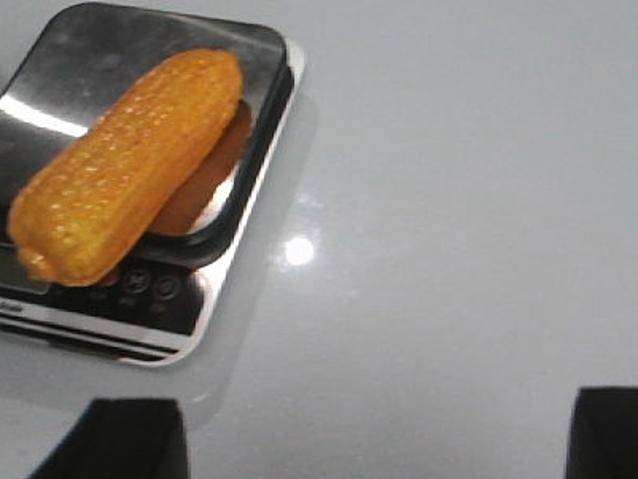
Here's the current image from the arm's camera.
Give me the range from the camera to the spot at pixel (166, 385). I need it in millimeters.
354
More than 700 mm between the camera and the spot at pixel (293, 140)?
no
What is the distance between the camera and the spot at pixel (460, 319) (millimeters)?
359
